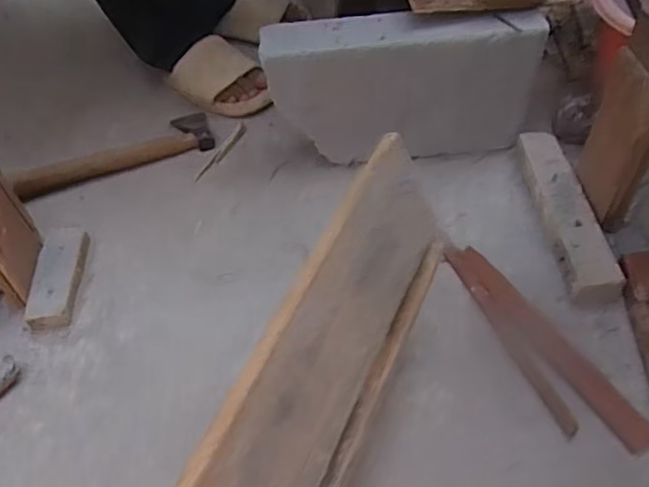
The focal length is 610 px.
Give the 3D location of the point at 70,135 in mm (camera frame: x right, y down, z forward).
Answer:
(-437, -184, 1064)

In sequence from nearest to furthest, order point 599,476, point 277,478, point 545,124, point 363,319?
point 277,478
point 363,319
point 599,476
point 545,124

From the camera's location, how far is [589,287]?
750 millimetres

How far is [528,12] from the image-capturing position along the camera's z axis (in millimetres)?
840

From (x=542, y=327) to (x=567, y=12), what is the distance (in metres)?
0.711

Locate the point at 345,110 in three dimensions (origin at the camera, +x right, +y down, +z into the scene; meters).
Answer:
(0.029, -0.183, 0.872)

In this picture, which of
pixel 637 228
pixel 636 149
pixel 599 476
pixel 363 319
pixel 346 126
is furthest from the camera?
pixel 346 126

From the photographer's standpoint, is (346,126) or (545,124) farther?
(545,124)

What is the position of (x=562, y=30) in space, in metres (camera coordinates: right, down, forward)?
(0.438, -0.388, 1.158)

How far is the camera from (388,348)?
1.982 ft

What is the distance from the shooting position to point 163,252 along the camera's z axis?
85.9cm

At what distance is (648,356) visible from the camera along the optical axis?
0.701 m

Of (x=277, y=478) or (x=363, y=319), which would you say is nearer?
(x=277, y=478)

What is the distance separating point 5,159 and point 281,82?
0.484 metres

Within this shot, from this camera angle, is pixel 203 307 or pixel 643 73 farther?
pixel 203 307

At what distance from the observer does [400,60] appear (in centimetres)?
82.0

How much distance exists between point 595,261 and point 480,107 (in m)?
0.271

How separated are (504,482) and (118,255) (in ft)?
1.878

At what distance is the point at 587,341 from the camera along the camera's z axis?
2.450 feet

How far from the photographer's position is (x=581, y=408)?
2.220ft

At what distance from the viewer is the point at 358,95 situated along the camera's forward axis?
856 mm

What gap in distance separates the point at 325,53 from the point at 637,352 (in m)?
0.531

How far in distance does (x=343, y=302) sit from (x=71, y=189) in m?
0.573
